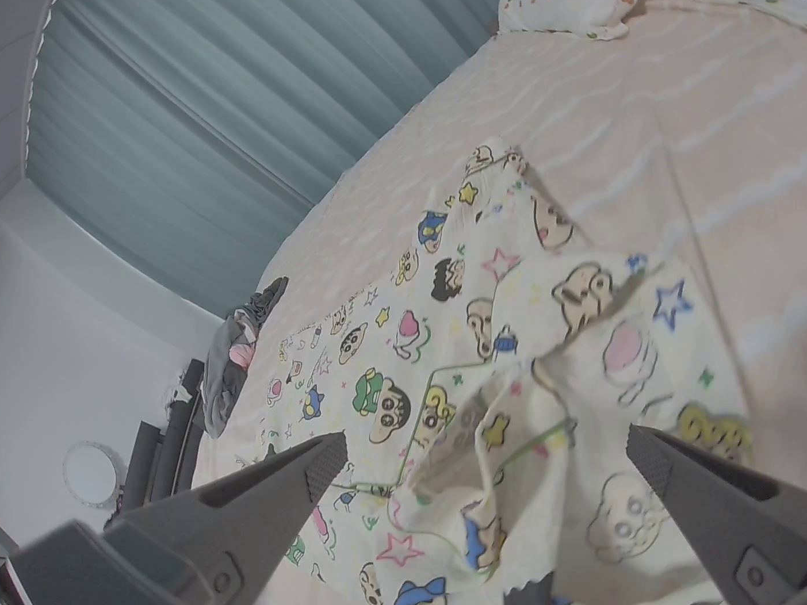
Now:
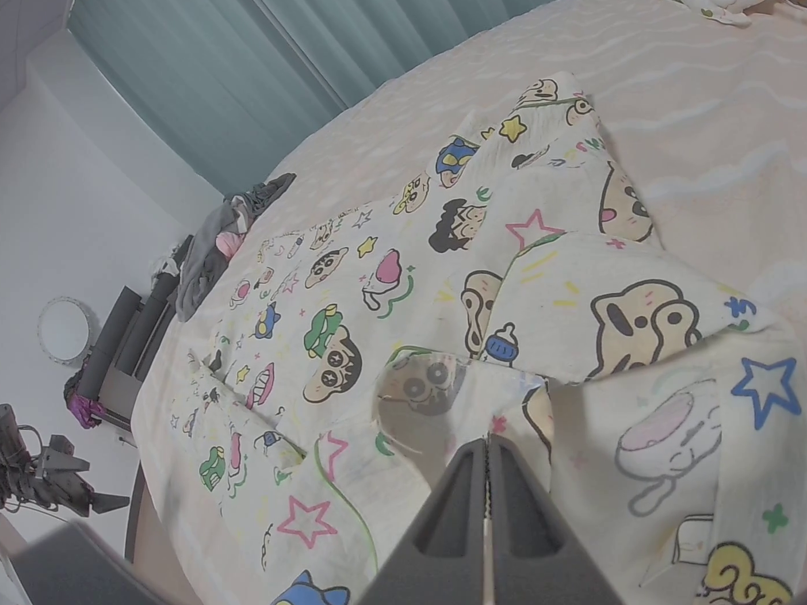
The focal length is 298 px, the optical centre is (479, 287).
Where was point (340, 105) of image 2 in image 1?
[307, 203]
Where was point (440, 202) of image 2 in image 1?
[431, 265]
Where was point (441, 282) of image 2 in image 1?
[450, 320]
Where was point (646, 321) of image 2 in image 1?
[586, 291]
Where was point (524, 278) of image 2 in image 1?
[506, 294]
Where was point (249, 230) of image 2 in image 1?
[258, 337]
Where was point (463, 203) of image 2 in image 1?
[449, 261]
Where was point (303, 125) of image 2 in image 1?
[276, 231]
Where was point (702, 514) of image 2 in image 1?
[666, 396]
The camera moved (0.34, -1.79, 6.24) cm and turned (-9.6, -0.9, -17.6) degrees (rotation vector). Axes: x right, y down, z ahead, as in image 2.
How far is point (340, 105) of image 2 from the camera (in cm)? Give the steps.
Same point in image 1: (307, 203)
Lens distortion: too large to triangulate
Depth ≈ 138.3 cm
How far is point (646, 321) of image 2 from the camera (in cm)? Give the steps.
Same point in image 1: (586, 291)
Lens distortion: too large to triangulate
Depth ≈ 10.1 cm
